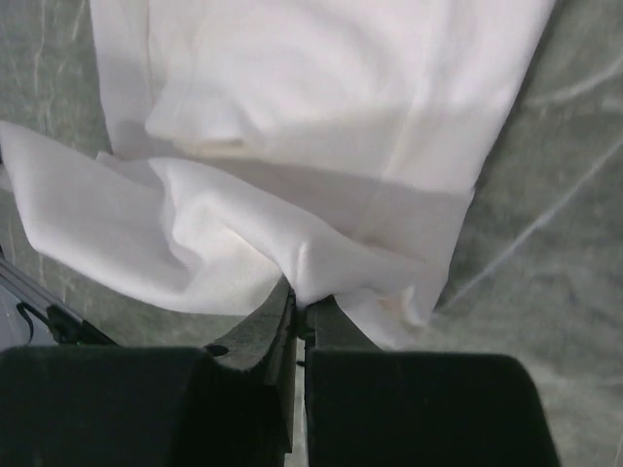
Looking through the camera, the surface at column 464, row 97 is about 17.8 cm away.
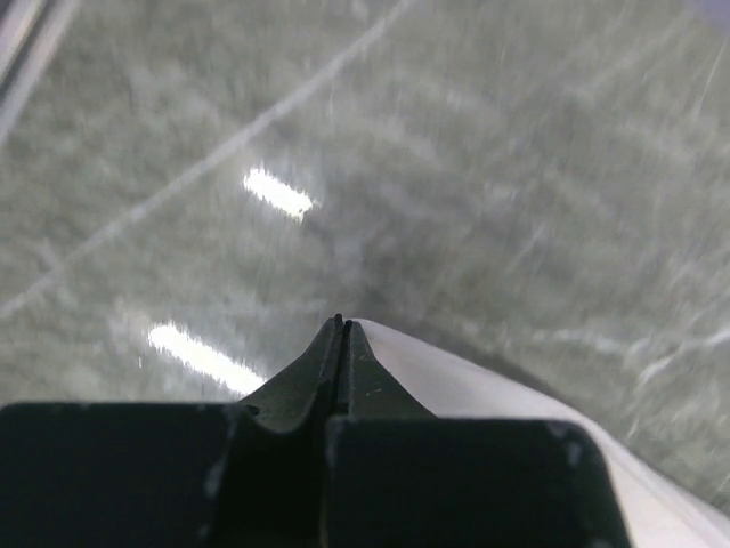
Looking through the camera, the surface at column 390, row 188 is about 20.8 cm away.
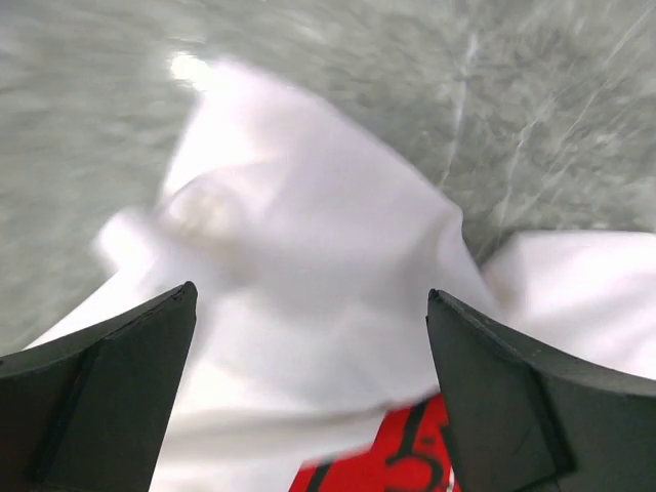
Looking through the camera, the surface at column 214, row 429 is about 22.5 cm away.
